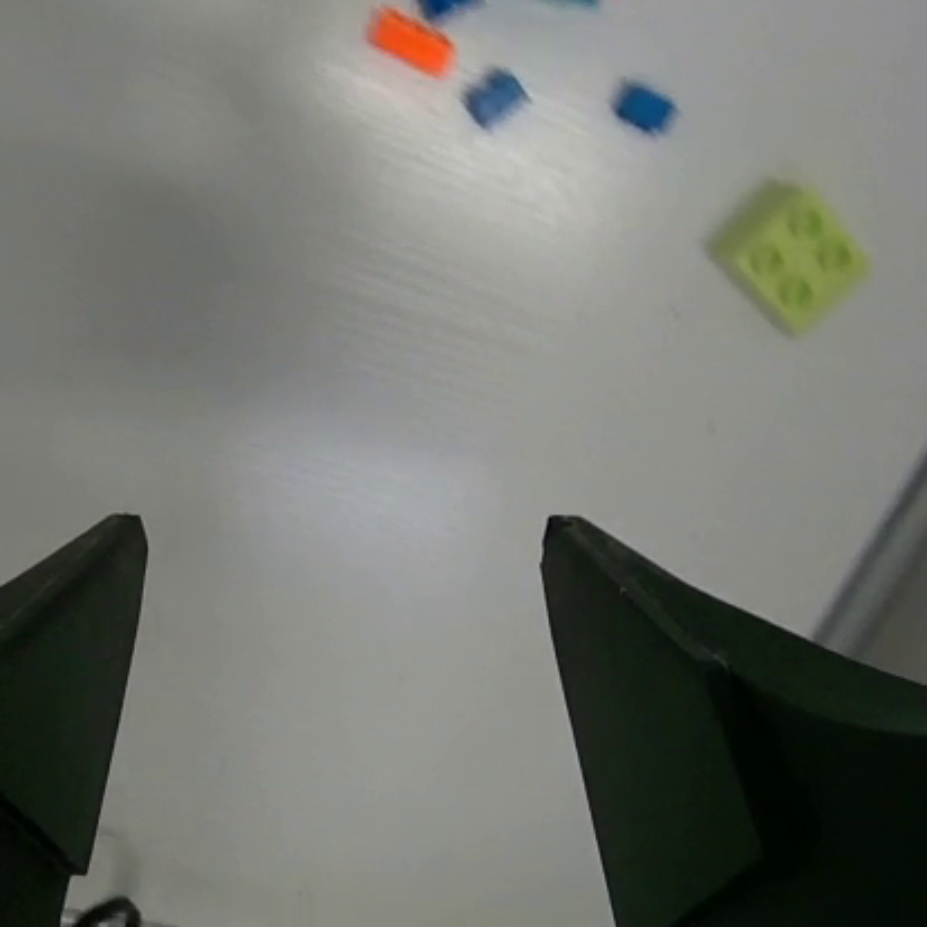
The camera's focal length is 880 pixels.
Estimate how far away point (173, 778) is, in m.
0.358
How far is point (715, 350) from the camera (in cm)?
31.3
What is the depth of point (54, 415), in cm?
29.8
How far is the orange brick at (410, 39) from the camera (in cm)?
26.7
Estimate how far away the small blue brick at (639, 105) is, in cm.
28.3
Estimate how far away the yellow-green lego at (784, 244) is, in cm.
29.3
